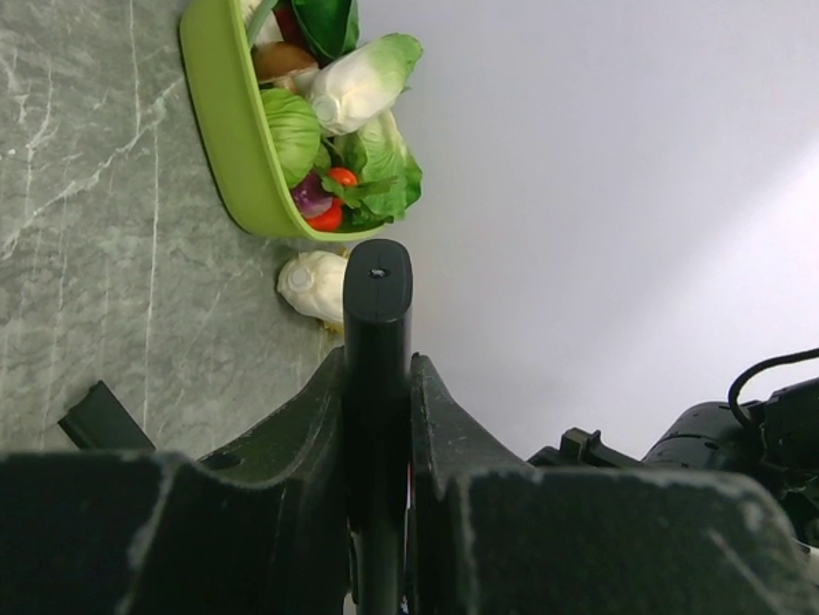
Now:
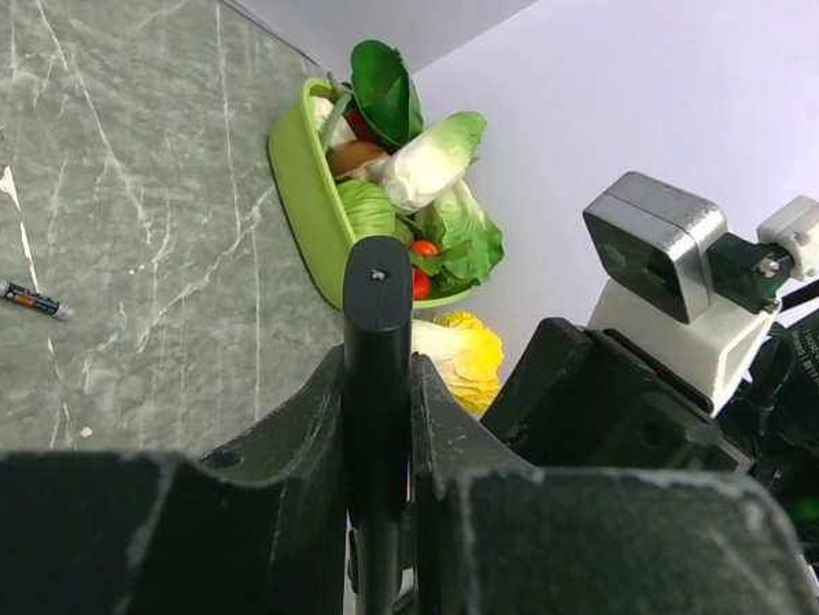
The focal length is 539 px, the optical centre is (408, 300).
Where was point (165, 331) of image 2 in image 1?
[40, 236]
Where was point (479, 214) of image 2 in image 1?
[401, 148]
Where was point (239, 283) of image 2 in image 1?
[135, 188]
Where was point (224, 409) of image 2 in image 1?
[109, 334]
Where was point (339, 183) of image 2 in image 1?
[262, 89]
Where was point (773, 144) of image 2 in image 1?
[687, 129]
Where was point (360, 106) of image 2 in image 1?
[293, 3]
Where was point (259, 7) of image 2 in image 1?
out of view
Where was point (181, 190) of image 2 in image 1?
[68, 61]
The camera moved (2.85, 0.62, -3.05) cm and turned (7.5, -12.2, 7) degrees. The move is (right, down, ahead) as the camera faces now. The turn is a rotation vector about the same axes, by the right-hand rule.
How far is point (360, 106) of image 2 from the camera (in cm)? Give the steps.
Same point in image 1: (293, 3)
Lens distortion: small
With the camera's turn undone = (293, 3) rotated by (-7.5, 12.2, -7) degrees = (384, 104)
Shift in x = 384 - 360 = 24 px
Pixels from centre = 384 - 408 = -24 px
Depth = (focal length * move right - pixels from centre * move ahead) / shift = (539 * 2.85 - (-24) * (-3.05)) / 24 = (1536.15 - 73.2) / 24 = 1462.95 / 24 = 61.0 cm
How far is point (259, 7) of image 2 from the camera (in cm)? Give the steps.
Same point in image 1: out of view, so can't triangulate
Depth: about 69.6 cm
